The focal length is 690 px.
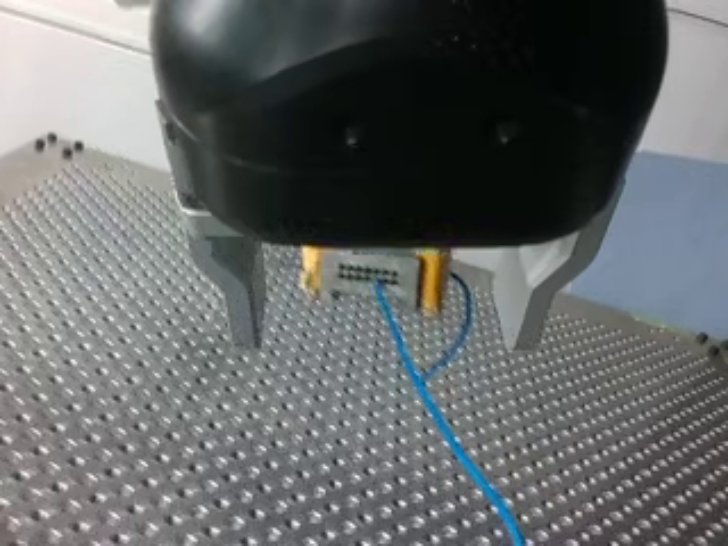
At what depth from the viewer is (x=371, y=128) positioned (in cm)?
8.1

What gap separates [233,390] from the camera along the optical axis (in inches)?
18.13

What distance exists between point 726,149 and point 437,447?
0.954 m

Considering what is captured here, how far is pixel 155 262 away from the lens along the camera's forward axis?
583 millimetres

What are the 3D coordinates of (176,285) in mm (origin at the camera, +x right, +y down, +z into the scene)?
(-154, 10, 560)

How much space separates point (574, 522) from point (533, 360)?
0.671 ft

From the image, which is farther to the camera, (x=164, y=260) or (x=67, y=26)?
(x=67, y=26)

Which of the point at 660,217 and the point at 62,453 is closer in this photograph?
the point at 62,453

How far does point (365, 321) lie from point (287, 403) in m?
0.154

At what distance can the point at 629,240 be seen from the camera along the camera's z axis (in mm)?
1122

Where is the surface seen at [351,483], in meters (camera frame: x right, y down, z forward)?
(-0.008, 0.127, 0.412)

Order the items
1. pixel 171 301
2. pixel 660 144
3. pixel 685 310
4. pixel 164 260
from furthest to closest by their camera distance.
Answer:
pixel 660 144 > pixel 685 310 > pixel 164 260 > pixel 171 301

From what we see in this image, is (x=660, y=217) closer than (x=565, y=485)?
No

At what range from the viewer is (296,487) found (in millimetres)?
395

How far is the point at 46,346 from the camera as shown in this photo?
43.8 centimetres

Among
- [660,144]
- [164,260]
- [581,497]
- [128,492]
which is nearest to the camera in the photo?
[128,492]

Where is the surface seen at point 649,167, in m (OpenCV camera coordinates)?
(0.481, -0.178, 1.203)

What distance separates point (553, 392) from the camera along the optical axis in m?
0.589

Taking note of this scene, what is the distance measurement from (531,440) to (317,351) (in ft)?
0.566

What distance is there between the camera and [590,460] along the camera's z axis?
51.4 centimetres

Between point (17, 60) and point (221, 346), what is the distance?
936mm

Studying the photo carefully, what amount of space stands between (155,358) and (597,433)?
0.344 metres

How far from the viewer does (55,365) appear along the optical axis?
42.5 cm
